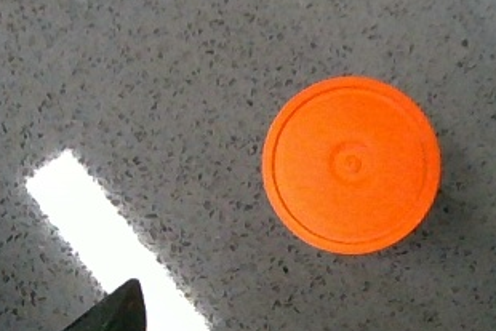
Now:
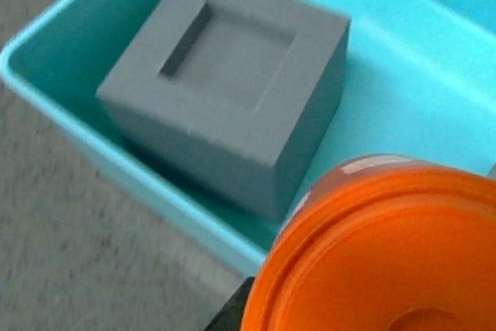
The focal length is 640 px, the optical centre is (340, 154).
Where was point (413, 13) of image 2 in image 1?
out of view
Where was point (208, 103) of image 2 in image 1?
out of view
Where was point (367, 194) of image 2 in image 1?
moved
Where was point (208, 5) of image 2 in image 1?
out of view
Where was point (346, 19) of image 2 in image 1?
out of view
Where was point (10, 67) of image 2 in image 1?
out of view
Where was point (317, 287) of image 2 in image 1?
moved
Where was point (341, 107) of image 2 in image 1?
out of view
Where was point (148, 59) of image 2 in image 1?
out of view
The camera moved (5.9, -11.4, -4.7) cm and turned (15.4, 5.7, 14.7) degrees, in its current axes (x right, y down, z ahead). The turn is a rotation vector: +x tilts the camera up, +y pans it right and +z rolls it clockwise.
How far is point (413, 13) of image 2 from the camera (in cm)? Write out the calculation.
Same point in image 1: out of view, so can't triangulate
Depth by eye ≈ 41.2 cm
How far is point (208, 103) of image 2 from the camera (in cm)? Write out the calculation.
Same point in image 1: out of view, so can't triangulate
Depth by eye ≈ 28.7 cm
